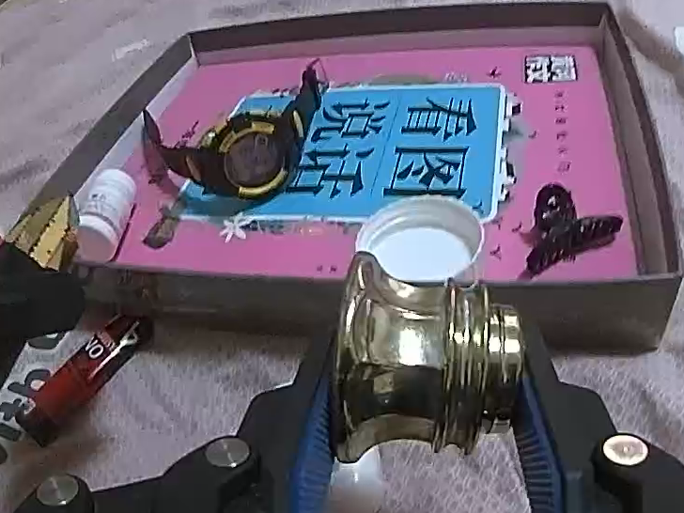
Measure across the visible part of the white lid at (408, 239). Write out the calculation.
True size ≈ 5.0 cm
Endpoints: (356, 239), (482, 239)
Size in the image = 482 - 356 = 126 px
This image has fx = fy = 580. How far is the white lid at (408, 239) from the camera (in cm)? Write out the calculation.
Distance = focal length * true size / size in the image = 580 * 5.0 / 126 = 23.0 cm
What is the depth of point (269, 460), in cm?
7.4
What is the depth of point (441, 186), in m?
0.272
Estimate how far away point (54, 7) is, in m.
0.547
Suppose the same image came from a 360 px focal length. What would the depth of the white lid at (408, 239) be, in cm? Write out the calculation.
Distance = focal length * true size / size in the image = 360 * 5.0 / 126 = 14.3 cm
